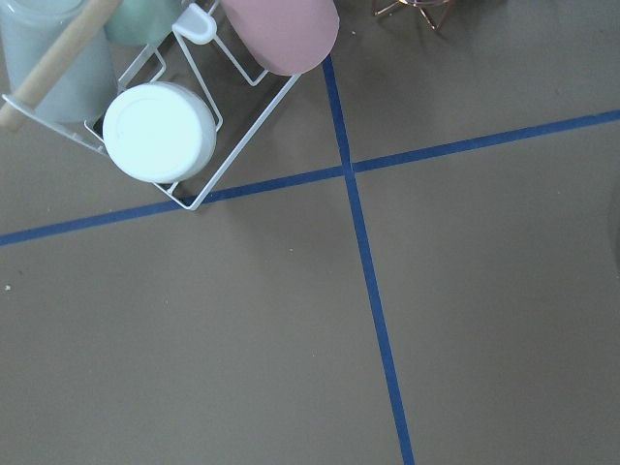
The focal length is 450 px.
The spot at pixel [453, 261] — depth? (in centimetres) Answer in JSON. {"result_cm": 40.8}
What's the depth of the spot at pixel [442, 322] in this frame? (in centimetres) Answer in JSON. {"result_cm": 40.6}
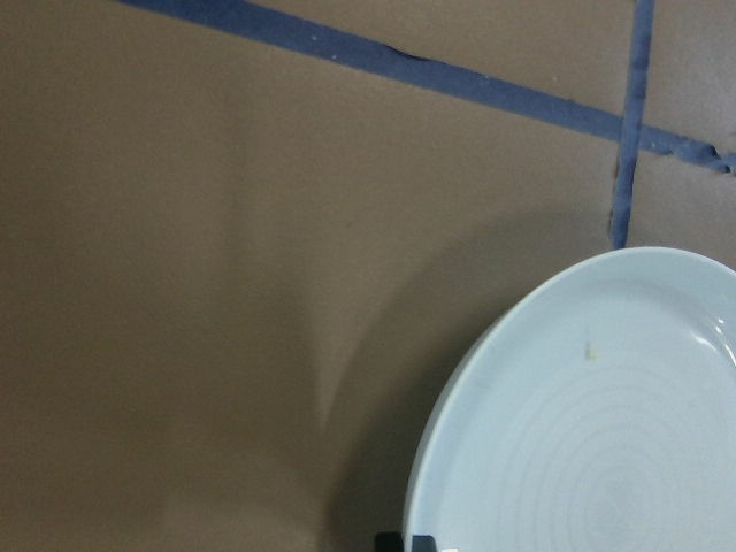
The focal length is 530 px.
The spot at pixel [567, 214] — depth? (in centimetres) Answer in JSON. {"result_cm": 19.2}
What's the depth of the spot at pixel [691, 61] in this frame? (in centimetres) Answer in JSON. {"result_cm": 21.2}
